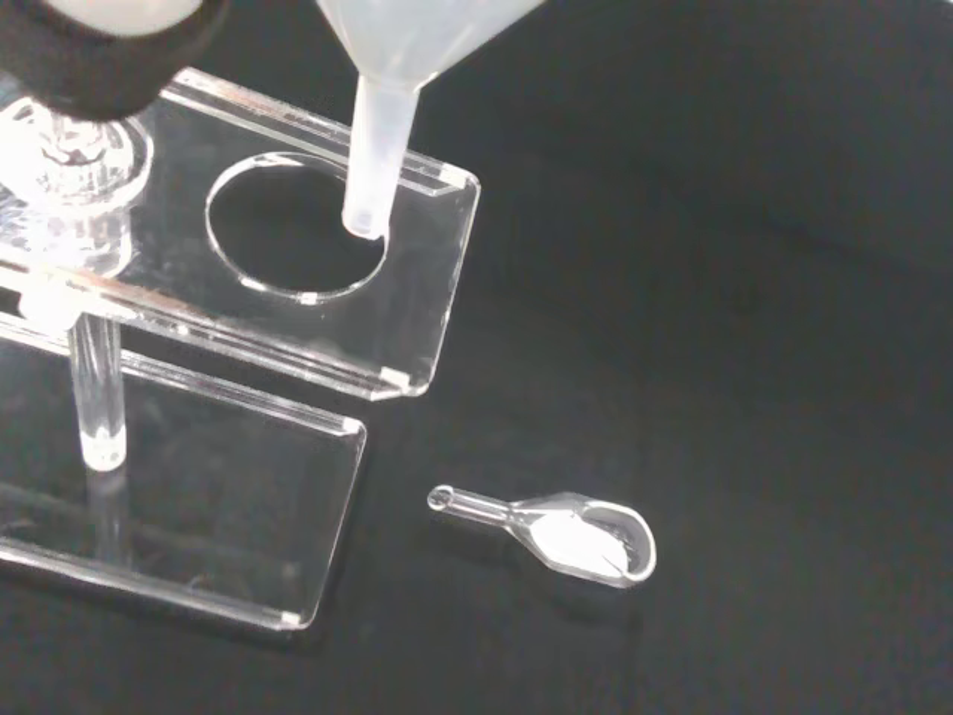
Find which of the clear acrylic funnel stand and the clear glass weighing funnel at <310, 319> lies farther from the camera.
The clear acrylic funnel stand.

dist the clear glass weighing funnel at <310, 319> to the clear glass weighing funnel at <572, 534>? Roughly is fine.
Roughly 9 in.

